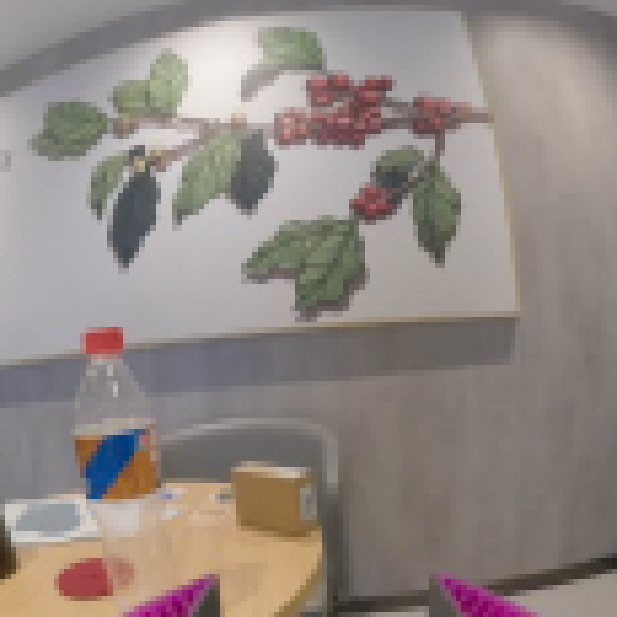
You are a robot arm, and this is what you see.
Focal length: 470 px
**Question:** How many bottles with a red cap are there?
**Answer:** One

**Question:** Checking: how far is the brown cardboard box seen at 270,496 from my camera right now?
**Answer:** Approx. 52 centimeters

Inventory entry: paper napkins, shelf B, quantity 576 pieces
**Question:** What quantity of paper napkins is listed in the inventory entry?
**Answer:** 576 pieces

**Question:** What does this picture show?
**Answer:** A clear bottle with a red cap and a small brown box sit on a round wooden table with a grey chair behind it, below a large wall picture of a branch with green leaves and red berries.

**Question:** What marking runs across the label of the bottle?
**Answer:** A blue diagonal band

